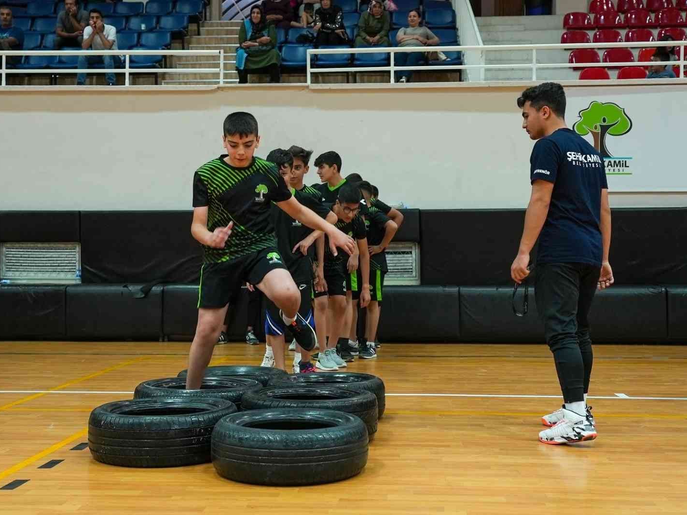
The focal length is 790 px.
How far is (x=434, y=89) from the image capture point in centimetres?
1070

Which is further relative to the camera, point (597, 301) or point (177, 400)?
point (597, 301)

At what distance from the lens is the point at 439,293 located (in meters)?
10.2

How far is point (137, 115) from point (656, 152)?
7.07m

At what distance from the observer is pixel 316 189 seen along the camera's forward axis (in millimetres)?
7667

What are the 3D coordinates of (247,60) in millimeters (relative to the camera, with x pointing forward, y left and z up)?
(11500, 1401, 2877)

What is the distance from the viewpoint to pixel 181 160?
1099 cm

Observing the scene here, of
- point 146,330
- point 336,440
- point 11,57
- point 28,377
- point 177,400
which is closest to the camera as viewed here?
point 336,440

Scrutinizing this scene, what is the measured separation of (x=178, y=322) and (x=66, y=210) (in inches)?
94.5

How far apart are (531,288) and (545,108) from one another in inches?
219

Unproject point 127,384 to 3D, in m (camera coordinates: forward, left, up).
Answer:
(7.00, 1.91, -1.12)

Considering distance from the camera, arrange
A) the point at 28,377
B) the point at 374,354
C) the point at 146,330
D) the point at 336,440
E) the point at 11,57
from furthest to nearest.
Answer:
1. the point at 11,57
2. the point at 146,330
3. the point at 374,354
4. the point at 28,377
5. the point at 336,440

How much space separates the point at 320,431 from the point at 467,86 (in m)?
7.65

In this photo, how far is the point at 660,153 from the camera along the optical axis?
10.4 meters

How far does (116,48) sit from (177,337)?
18.1 feet

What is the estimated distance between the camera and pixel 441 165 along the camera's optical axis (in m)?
10.8

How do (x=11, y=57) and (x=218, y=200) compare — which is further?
(x=11, y=57)

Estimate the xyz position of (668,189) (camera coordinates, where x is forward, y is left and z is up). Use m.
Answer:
(10.41, -4.31, 0.90)

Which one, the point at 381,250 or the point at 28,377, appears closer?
the point at 28,377

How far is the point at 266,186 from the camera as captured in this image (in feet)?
16.0

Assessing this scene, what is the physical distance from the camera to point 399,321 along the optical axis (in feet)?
33.6

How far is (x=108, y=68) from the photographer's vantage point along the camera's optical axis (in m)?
12.0

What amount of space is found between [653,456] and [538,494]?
110cm
